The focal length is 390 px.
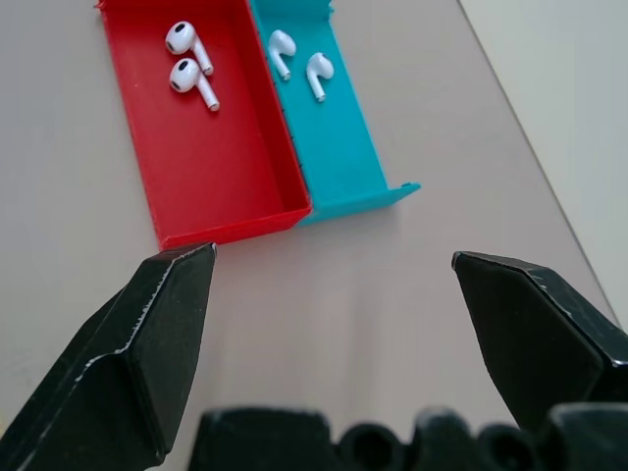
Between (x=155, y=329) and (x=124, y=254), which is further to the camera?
(x=124, y=254)

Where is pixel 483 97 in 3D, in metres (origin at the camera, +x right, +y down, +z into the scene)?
(0.147, -0.116, 0.327)

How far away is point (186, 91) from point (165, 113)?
2.0 cm

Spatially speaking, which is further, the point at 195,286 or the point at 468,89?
the point at 468,89

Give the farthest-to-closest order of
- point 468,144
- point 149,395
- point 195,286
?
point 468,144, point 195,286, point 149,395

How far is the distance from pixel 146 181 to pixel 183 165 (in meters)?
0.021

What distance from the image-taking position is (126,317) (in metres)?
0.062

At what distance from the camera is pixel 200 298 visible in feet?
0.291

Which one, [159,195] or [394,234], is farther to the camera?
[394,234]

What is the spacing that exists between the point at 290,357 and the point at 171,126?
0.139 metres

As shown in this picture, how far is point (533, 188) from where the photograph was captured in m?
0.319

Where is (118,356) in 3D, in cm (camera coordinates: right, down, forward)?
(-2.8, 1.8, 5.7)

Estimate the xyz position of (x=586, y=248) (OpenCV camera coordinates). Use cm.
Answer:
(23.1, 1.1, 32.3)

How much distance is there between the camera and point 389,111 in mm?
278

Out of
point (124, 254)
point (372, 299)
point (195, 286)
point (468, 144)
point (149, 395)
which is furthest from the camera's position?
point (468, 144)

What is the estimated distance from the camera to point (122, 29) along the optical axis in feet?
0.702

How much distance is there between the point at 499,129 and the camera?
32.4cm

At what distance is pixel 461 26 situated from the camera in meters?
0.344

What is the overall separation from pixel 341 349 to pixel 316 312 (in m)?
0.025

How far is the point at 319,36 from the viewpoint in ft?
0.888

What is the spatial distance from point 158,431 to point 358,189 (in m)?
0.199

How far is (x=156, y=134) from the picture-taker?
205mm

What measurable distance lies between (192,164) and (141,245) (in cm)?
5.1
